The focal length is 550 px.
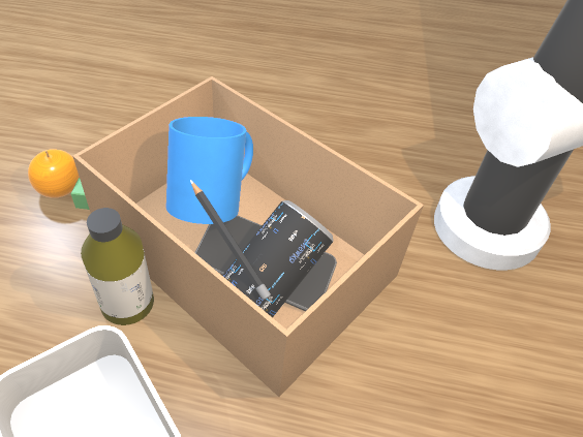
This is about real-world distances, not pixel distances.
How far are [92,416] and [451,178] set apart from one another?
0.524 m

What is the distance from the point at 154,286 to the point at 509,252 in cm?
39.4

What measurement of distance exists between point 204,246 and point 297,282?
0.395 ft

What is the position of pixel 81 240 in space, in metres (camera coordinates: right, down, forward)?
(-0.250, 0.026, 0.636)

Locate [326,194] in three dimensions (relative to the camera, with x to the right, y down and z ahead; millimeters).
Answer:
(39, -27, 635)

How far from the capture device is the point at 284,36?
37.48 inches

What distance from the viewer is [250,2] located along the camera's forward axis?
102.2cm

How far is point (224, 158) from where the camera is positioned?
0.558 m

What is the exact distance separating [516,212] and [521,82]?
16.0 centimetres

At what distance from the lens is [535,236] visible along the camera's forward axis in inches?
25.37

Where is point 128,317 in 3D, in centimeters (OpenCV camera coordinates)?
(-16.9, 10.3, 55.9)

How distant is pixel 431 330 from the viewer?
594 millimetres

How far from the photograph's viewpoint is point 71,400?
0.509 m

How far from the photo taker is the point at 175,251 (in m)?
0.508

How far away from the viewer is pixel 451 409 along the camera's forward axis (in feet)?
1.769

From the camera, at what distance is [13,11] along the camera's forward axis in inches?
37.73
